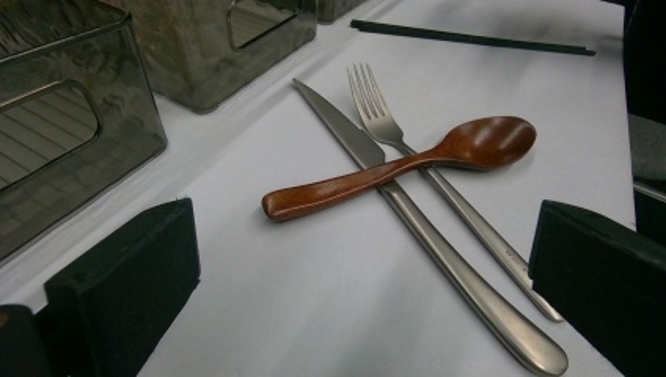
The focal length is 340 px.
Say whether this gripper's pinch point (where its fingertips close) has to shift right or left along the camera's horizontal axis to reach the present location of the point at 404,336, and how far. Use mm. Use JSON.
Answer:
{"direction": "right", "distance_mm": 21}

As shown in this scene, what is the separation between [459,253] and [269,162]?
0.119m

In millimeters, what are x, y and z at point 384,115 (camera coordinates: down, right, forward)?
(-52, 36, 240)

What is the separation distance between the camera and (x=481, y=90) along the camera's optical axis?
281 millimetres

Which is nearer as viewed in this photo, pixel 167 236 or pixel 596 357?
pixel 167 236

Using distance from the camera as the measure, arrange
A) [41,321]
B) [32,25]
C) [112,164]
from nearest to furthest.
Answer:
[41,321], [112,164], [32,25]

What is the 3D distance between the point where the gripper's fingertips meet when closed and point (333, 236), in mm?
66

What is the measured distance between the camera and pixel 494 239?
178mm

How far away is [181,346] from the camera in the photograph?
136 mm

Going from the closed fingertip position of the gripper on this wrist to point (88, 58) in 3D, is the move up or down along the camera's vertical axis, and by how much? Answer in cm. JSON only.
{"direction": "up", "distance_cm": 6.4}

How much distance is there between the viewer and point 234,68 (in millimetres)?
234

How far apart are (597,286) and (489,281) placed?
104 mm

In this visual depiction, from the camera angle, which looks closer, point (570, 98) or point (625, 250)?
point (625, 250)

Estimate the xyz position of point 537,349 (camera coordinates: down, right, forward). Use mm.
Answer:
(68, 86, 142)

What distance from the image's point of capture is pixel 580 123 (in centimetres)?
26.3

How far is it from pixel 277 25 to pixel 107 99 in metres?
0.142

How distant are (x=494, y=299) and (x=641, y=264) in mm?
103

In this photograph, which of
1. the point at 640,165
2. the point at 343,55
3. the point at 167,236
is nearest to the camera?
the point at 167,236

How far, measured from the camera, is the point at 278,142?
219 mm

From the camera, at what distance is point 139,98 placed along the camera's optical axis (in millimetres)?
177

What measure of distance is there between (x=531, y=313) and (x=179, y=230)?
157 millimetres

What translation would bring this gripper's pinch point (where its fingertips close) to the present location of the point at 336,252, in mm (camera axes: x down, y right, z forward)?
(24, -8, 58)

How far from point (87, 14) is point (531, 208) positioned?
0.860 ft

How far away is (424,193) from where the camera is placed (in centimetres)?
20.0

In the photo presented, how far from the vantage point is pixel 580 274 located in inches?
2.79

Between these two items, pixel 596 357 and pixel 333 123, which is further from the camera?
pixel 333 123

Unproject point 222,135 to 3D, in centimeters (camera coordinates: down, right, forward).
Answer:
(-3.4, -7.1, 21.9)
